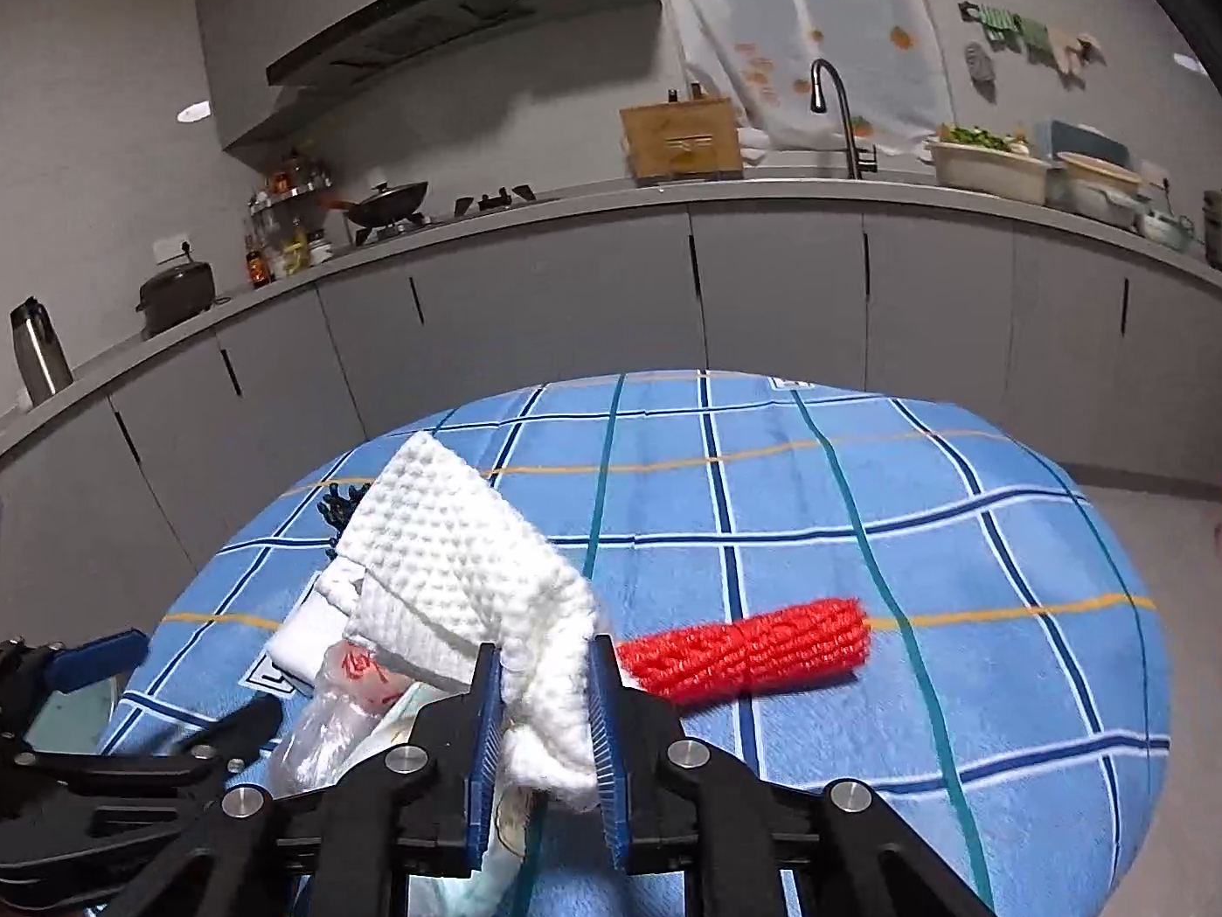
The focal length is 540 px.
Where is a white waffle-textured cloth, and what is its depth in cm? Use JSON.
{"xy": [440, 568], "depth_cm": 12.7}
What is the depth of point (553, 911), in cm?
14.2
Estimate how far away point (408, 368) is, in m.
1.698
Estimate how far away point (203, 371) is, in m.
1.287
